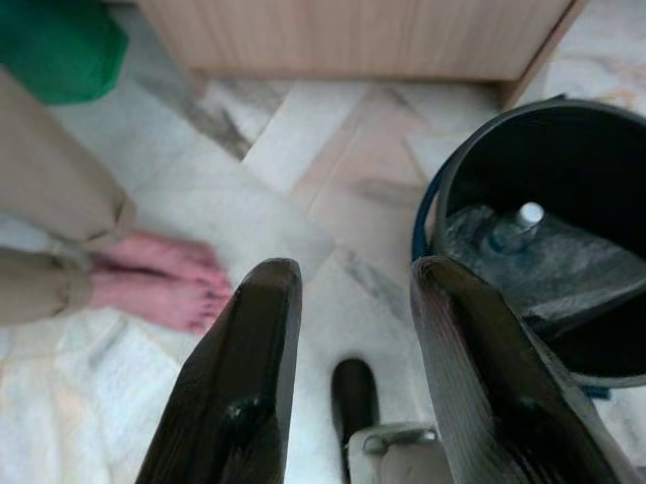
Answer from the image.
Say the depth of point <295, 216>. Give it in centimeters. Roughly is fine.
The distance between the lens and point <295, 216> is 70 centimeters.
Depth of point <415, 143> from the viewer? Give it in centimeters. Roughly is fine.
In camera coordinates, point <415, 143> has a depth of 73 centimeters.
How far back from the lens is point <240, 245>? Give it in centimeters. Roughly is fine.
The distance between the lens and point <240, 245> is 69 centimeters.
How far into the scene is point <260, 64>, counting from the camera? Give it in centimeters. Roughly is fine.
From where the picture was taken, point <260, 64> is about 66 centimeters away.
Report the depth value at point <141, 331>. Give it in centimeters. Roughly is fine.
The range from the camera to point <141, 331> is 65 centimeters.
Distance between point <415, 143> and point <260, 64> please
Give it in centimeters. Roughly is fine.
Straight-line distance, point <415, 143> to point <260, 64>: 29 centimeters.
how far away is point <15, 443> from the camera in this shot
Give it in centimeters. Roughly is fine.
As far as I can tell, point <15, 443> is 62 centimeters from the camera.
